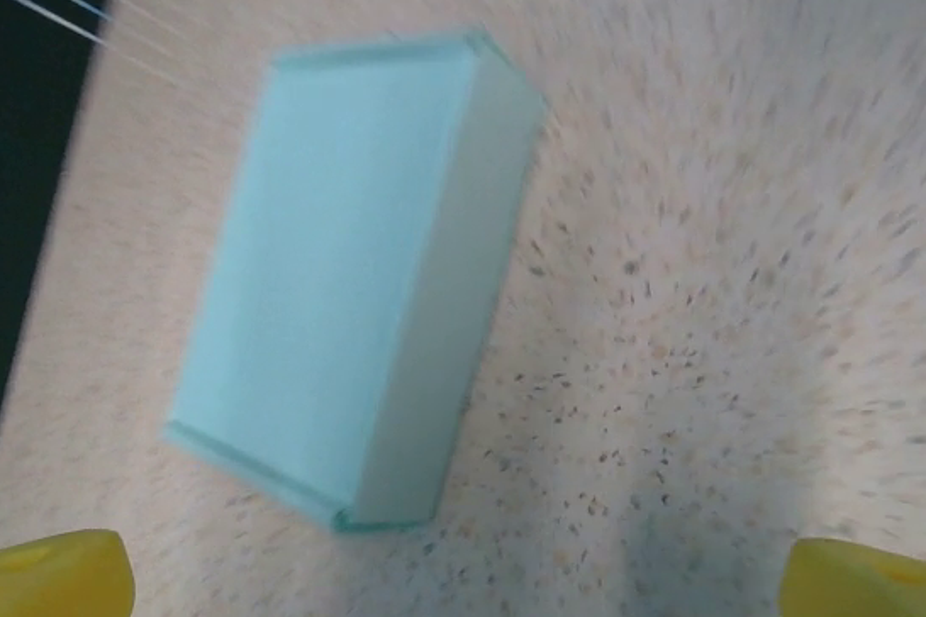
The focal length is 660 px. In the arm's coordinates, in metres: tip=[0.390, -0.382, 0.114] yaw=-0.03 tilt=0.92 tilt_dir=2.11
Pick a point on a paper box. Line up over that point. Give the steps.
Paper box: at (351, 278)
Spot straight below the gripper: (681, 543)
Error right in the picture ≈ -0.081 m
Error up in the picture ≈ 0.077 m
Picture right, in the arm's axes = (cos(yaw), sin(yaw)) = (cos(-0.03), sin(-0.03)) = (1.000, -0.030)
Picture up, in the arm's axes = (-sin(yaw), cos(yaw)) = (0.030, 1.000)
Move = error right × picture right + error up × picture up = -0.081 × (1.000, -0.030) + 0.077 × (0.030, 1.000) = (-0.079, 0.079) m
Target = tip + move = (0.390, -0.382) + (-0.079, 0.079) = (0.311, -0.303) m
Length of the move = √((-0.079)² + 0.079²) = 0.112 m
Lined up to begin with (within 0.02 m)? 0.112 ≥ 0.02, so no
